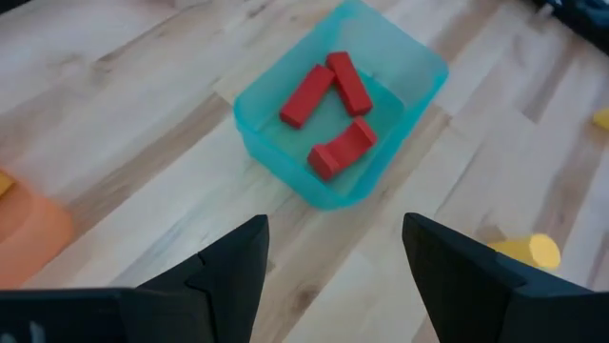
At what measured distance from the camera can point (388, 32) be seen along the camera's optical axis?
310 mm

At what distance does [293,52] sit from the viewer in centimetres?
27.4

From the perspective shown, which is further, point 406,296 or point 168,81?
point 168,81

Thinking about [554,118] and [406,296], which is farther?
[554,118]

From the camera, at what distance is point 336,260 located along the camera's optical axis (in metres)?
0.278

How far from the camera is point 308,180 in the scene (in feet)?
0.783

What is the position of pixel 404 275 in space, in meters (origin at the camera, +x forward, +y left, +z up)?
(0.286, -0.090, -0.094)

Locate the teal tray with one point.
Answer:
(284, 151)

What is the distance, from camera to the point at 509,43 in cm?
43.2

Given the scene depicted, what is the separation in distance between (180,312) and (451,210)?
32.1 centimetres

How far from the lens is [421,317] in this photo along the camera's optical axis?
275 mm

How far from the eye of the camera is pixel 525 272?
6.4cm

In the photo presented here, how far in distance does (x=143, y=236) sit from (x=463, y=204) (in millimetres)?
311

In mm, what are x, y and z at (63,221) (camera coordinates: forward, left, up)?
(227, 181, -35)

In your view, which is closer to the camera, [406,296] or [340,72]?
[406,296]

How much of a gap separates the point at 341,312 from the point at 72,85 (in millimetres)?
321

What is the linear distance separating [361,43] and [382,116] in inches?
3.27

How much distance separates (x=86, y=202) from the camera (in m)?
0.254
